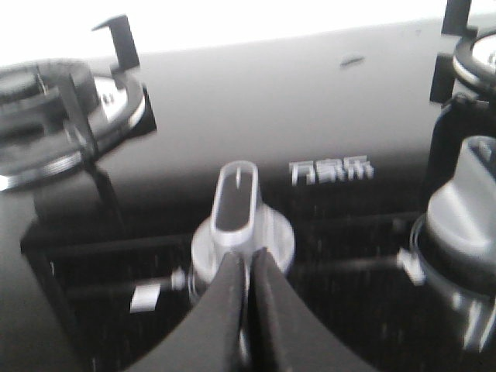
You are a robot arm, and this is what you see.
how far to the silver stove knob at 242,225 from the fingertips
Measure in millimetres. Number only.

21

